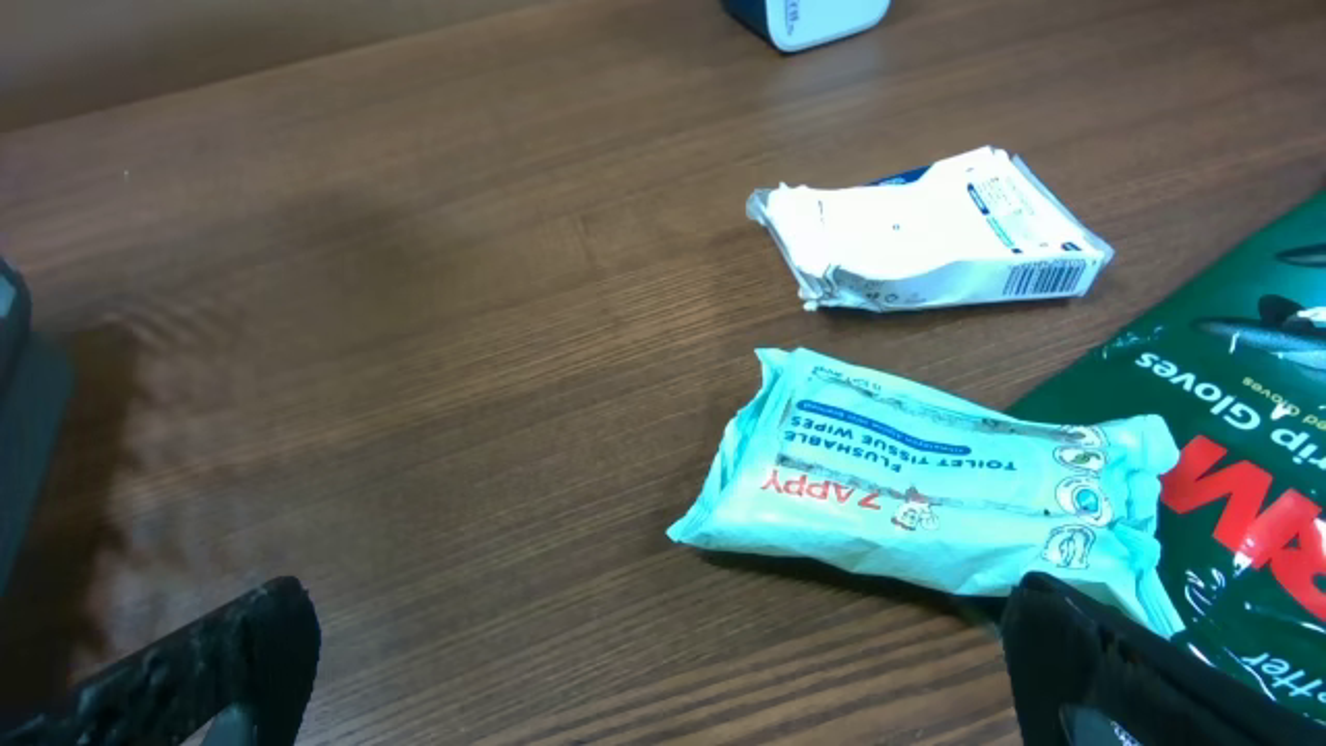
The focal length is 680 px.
Q: Does the right side of the frame lie nearer to the light blue wipes packet at pixel (877, 477) than the left side does? Format: JSON
A: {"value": "yes"}
Q: If this photo were flipped vertically, which side would the white printed packet at pixel (956, 235) be on, right or left? Format: JSON
A: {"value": "right"}
Q: Suppose the image is a map with north at the bottom. Is the light blue wipes packet at pixel (877, 477) north of the white printed packet at pixel (956, 235)? Format: JSON
A: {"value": "yes"}
Q: If a sonar at the camera pinged, whose echo would come back first, the white printed packet at pixel (956, 235) or the light blue wipes packet at pixel (877, 477)? Format: JSON
A: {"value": "the light blue wipes packet"}
Q: If the gripper ignored the item closer to the image's top edge, which of the white printed packet at pixel (956, 235) or the light blue wipes packet at pixel (877, 477) would it pick? Format: JSON
A: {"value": "the light blue wipes packet"}
